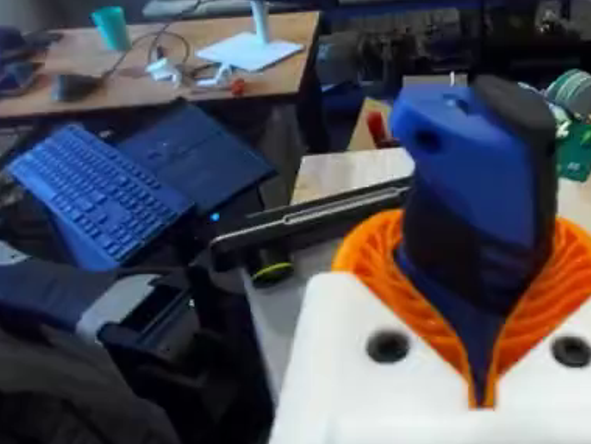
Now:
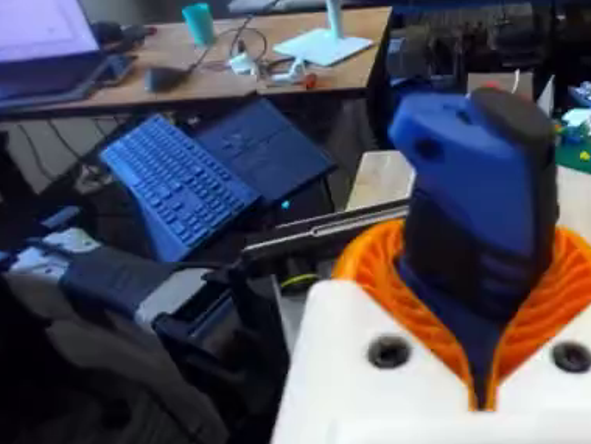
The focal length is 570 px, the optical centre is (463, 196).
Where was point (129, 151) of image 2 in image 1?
[42, 164]
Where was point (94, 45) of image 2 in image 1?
out of view
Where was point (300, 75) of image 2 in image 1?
[227, 81]
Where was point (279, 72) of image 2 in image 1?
[203, 78]
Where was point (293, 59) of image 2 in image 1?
[218, 65]
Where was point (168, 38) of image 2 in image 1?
[77, 44]
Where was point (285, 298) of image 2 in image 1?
[257, 292]
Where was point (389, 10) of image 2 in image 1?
[317, 14]
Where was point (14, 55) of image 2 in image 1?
out of view
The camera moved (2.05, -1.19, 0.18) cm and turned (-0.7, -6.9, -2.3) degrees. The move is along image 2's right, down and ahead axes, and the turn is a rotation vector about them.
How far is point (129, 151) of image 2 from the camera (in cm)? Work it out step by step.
Match in image 1: (42, 164)
Lens distortion: small
With the camera's turn undone = (42, 164) rotated by (0.7, 6.9, 2.3) degrees = (141, 145)
Disparity in x = 141 − 129 = 12 px
Pixels from centre = 141 − 463 = -322 px
Depth = (focal length × move right − pixels from centre × move ahead) ÷ disparity = (570 × 2.05 − (-322) × 0.18) ÷ 12 = (1168.5 − (-57.96)) ÷ 12 = 1226.46 ÷ 12 = 102.2 cm
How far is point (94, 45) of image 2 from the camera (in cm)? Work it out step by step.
Match in image 1: out of view, so can't triangulate
Estimated depth ≈ 170.0 cm
